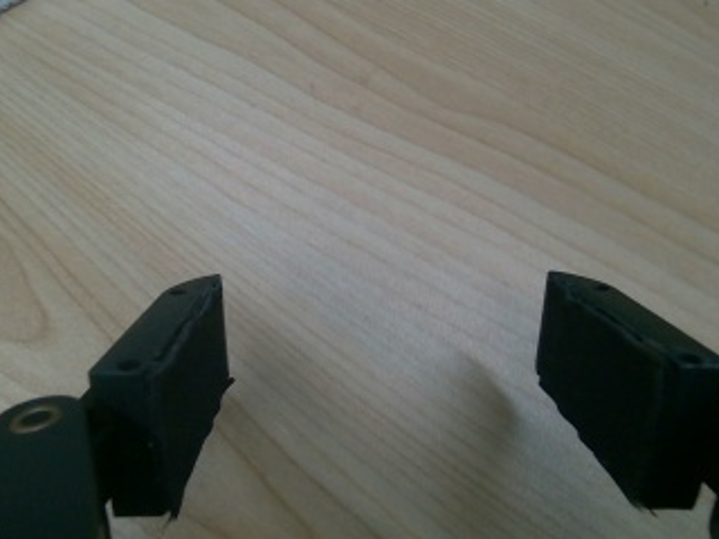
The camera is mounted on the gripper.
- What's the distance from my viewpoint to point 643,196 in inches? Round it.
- 6 in
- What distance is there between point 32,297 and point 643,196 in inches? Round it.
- 7 in
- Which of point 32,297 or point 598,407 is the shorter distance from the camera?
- Point 598,407
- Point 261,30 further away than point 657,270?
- Yes
